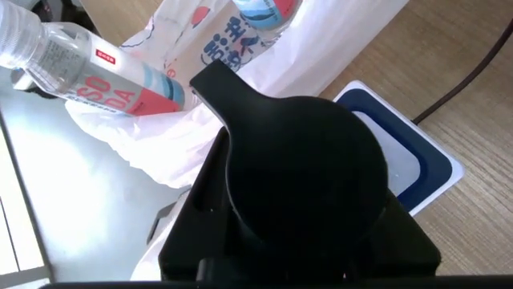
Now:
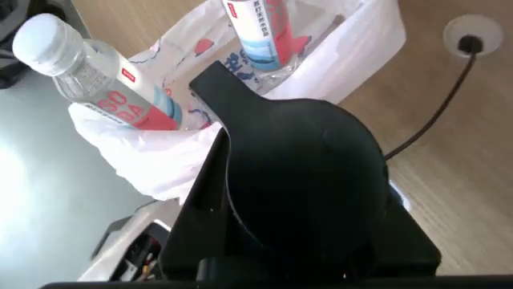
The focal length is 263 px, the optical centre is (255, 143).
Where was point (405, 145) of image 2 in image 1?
[454, 93]
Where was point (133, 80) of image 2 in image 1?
[113, 62]
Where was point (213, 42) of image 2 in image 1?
[209, 8]
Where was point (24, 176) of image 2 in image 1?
[85, 174]
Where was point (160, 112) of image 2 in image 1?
[155, 94]
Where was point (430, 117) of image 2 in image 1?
[488, 50]
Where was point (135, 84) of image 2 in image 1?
[117, 66]
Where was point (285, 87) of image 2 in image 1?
[285, 43]
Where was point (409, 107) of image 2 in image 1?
[457, 41]
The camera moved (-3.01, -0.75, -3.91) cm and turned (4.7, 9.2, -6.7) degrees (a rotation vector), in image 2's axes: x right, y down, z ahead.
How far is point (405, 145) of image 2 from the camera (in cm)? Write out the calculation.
Match in image 1: (454, 93)
Lens distortion: small
Corrected for the turn = (454, 93) rotated by (-4.7, -9.2, 6.7) degrees = (396, 138)
Disparity in x = 396 - 405 = -9 px, too small to triangulate
Estimated depth ≈ 26.8 cm
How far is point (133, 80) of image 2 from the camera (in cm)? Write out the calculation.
Match in image 1: (113, 62)
Lens distortion: small
Corrected for the turn = (113, 62) rotated by (-4.7, -9.2, 6.7) degrees = (68, 58)
Disparity in x = 68 - 133 = -65 px
Pixels from centre = 68 - 255 = -187 px
Depth = (focal length × move right - pixels from centre × move ahead) / disparity = (263 × (-3.01) - (-187) × (-3.91)) / (-65) = (-791.63 - 731.17) / (-65) = -1522.8 / (-65) = 23.4 cm
